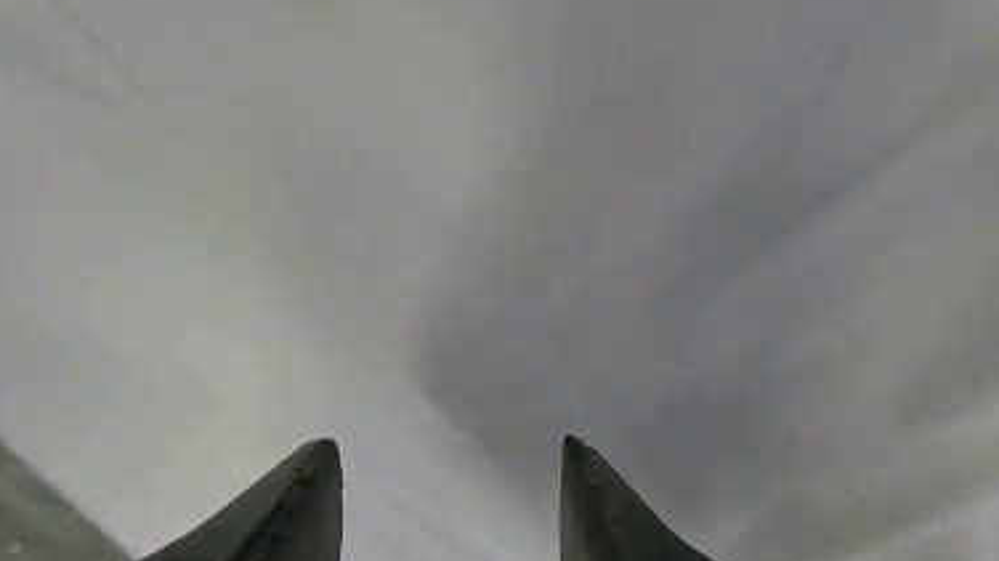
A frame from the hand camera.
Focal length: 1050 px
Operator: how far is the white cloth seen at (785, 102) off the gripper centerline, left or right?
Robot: 4.8 centimeters right
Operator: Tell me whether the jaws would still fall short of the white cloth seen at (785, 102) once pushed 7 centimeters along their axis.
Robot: no
